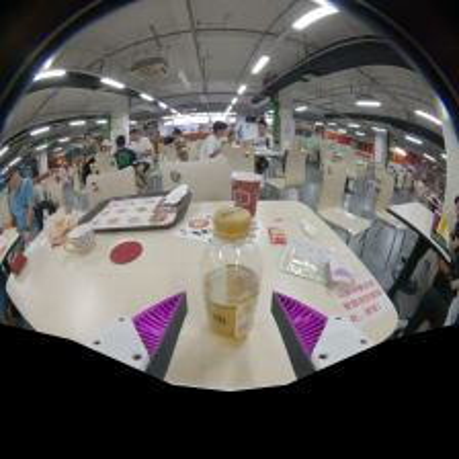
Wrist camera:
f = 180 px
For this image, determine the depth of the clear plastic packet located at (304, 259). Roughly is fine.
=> 363 mm.
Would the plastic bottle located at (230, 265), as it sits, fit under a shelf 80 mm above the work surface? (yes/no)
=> No.
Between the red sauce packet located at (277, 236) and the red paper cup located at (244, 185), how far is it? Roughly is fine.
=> 162 mm.
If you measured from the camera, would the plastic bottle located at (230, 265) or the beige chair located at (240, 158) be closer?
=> The plastic bottle.
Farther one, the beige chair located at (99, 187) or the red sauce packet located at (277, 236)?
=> The beige chair.
